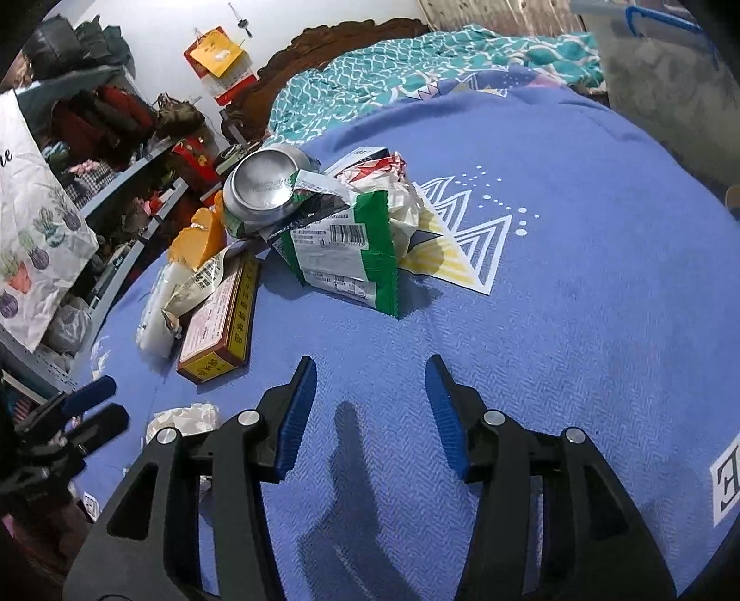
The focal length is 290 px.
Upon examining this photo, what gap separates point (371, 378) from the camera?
0.458ft

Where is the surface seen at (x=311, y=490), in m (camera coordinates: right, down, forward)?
(-0.028, 0.092, 0.111)

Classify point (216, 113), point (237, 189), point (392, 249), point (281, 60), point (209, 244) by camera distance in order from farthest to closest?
point (216, 113) → point (281, 60) → point (209, 244) → point (237, 189) → point (392, 249)

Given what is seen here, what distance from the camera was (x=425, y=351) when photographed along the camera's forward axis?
0.448 ft

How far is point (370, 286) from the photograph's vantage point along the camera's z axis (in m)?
0.16

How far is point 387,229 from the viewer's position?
0.14 meters

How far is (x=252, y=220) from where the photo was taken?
7.12 inches

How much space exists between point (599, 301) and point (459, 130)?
28.6 centimetres

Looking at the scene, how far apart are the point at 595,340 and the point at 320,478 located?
0.14 meters

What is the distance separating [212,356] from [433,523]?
166 millimetres

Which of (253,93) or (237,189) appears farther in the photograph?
(253,93)

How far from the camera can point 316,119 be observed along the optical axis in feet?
3.19

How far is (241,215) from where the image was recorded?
0.579 ft

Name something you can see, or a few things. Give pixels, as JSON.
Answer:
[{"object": "hanging orange calendar", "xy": [215, 53]}]

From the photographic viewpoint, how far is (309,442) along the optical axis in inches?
5.09

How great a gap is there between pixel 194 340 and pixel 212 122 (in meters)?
2.43

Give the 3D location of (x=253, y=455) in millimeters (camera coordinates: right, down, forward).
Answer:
(-32, 43, 65)

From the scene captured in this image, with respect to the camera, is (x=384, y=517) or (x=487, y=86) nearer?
(x=384, y=517)
